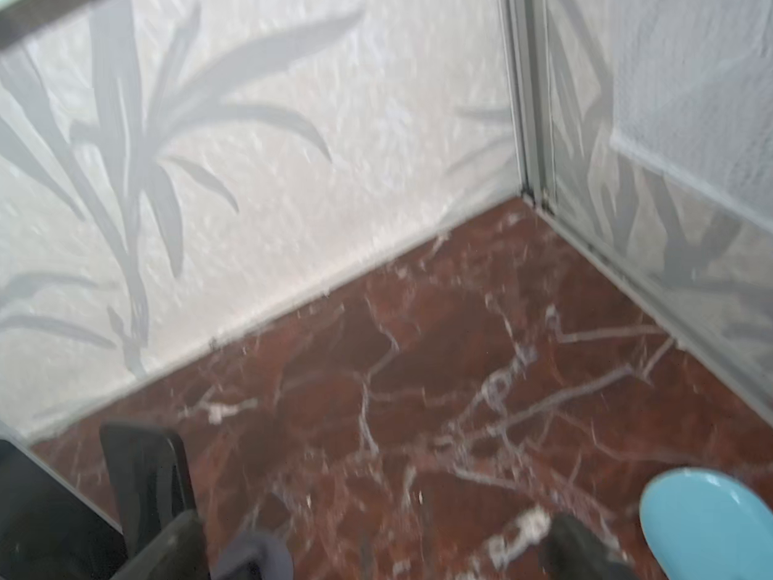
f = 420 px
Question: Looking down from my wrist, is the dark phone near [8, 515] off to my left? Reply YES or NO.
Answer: YES

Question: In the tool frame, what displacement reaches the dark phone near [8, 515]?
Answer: left 0.281 metres, down 0.197 metres, forward 0.150 metres

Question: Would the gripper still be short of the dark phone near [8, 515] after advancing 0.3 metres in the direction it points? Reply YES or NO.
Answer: NO

